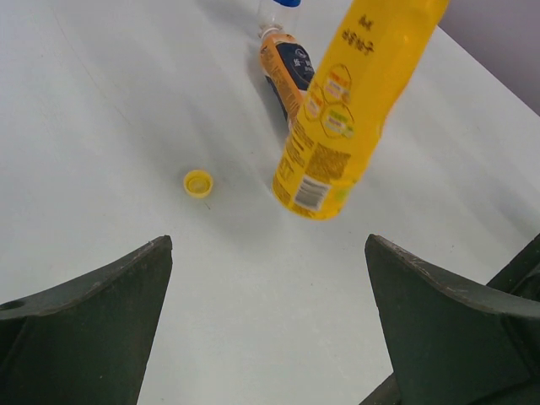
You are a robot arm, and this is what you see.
If you cropped inward from the right edge of this photo, which would be cut off first, the yellow bottle @ (369,61) or the yellow cap @ (197,181)?
(a) the yellow bottle
(b) the yellow cap
=> (a) the yellow bottle
From the camera's view, to catch the yellow bottle @ (369,61) before it topples sideways into the yellow cap @ (197,181), put the support on its right or left side?
(a) left
(b) right
=> (a) left
A robot reported the yellow bottle @ (369,61) as the more distant object compared with the yellow cap @ (197,181). Was that report accurate?
(a) yes
(b) no
=> (b) no
Does reaching the yellow bottle @ (369,61) with the camera take a longer move than reaching the yellow cap @ (197,181)?
(a) yes
(b) no
=> (b) no
